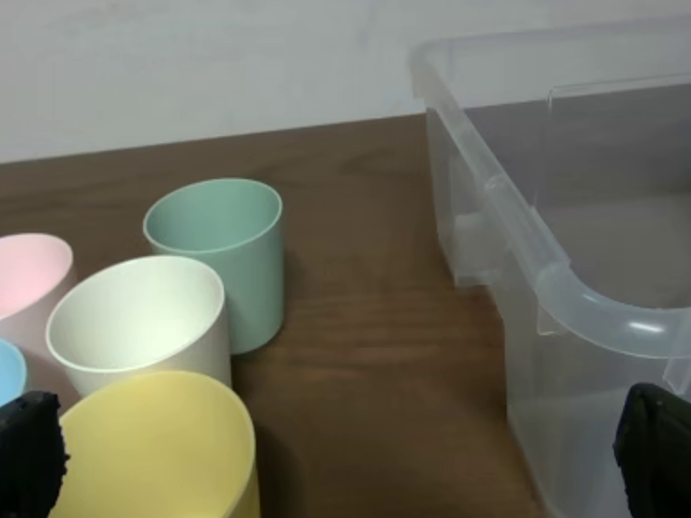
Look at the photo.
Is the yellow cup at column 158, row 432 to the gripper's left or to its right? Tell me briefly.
My answer: left.
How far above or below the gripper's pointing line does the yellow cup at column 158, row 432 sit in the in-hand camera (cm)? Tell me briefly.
A correction of 10 cm down.
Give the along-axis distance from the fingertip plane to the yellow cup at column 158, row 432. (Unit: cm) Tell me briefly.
9 cm from the fingertips.
